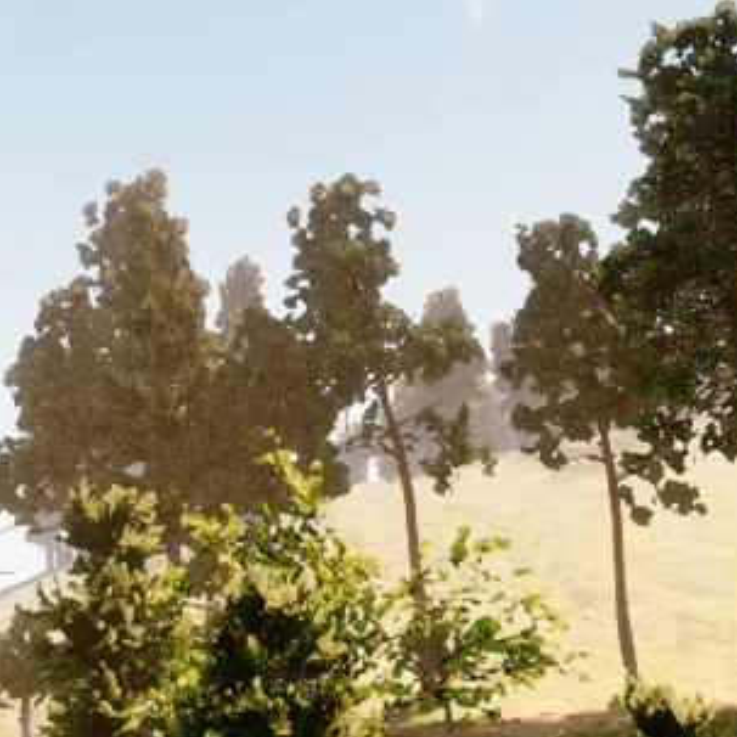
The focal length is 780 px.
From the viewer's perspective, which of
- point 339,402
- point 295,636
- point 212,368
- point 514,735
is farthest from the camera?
point 212,368

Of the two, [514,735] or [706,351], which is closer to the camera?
[706,351]

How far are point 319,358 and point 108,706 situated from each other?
2709 cm

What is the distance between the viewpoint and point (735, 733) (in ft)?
82.3

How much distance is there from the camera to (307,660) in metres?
12.3

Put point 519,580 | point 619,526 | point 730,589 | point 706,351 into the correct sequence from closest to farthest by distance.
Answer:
point 706,351 < point 619,526 < point 730,589 < point 519,580

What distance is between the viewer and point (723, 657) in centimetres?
4121

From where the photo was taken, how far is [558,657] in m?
44.9

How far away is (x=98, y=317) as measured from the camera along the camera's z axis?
169 feet

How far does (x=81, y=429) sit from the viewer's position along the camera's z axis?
47.2 meters

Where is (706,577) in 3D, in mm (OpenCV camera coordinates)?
(22794, 14229, 53093)

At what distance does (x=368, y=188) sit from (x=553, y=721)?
30244mm

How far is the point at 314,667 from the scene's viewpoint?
12.9 m

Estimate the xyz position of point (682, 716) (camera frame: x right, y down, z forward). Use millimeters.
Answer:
(4128, 4607, 10305)

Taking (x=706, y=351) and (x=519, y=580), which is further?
(x=519, y=580)

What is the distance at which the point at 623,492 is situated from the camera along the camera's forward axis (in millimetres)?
38677

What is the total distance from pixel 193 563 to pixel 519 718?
2239 cm

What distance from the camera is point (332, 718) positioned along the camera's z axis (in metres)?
12.7

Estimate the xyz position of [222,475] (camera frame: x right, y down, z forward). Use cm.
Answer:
(-849, 622, 4452)

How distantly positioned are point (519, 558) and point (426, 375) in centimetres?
3166

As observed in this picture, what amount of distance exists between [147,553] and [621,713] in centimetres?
2220

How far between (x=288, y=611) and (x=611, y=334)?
28661 mm

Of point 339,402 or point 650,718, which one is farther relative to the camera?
point 339,402
